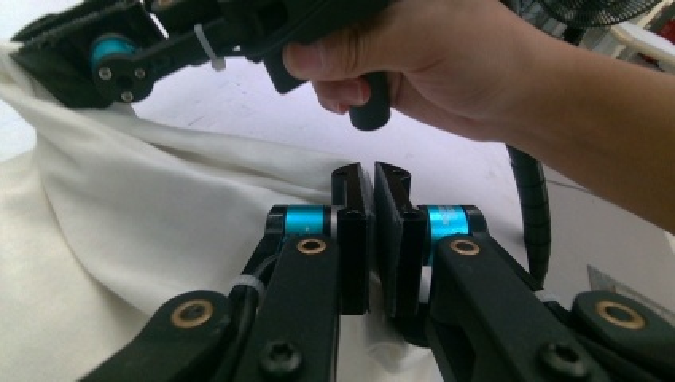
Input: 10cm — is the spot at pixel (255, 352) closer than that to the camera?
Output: yes
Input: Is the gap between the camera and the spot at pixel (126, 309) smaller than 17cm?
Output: yes
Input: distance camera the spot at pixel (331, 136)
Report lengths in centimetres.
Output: I'd estimate 26.1cm.
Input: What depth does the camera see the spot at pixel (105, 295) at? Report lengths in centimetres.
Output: The spot at pixel (105, 295) sits about 12.6cm away.
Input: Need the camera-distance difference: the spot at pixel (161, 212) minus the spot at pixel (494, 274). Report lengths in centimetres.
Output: 8.5cm behind.
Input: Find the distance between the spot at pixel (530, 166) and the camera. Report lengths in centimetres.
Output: 19.6cm from the camera.
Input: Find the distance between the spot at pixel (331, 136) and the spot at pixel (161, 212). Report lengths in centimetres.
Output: Around 14.2cm.
